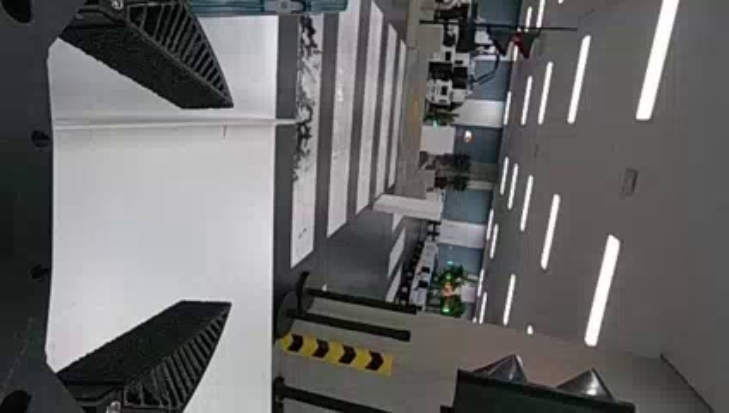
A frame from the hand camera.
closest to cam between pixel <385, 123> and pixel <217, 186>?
Pixel <217, 186> is closest.
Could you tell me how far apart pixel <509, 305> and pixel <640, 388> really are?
Looks like 20.5 ft.
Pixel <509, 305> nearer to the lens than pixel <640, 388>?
No
